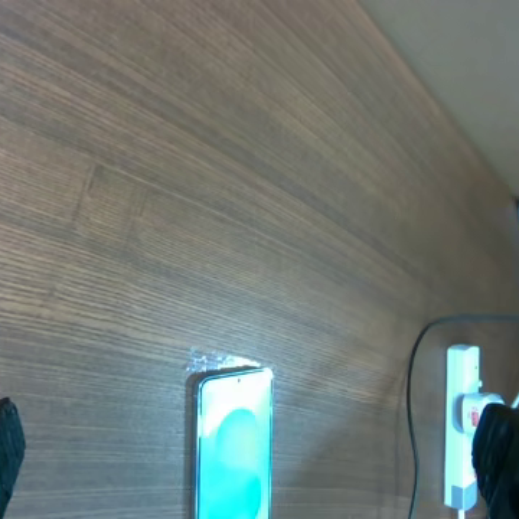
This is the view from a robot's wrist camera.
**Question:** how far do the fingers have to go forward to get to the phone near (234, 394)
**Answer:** 191 millimetres.

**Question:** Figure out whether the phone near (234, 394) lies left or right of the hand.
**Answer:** Left.

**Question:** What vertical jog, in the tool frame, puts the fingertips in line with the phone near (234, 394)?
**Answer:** 164 millimetres down.

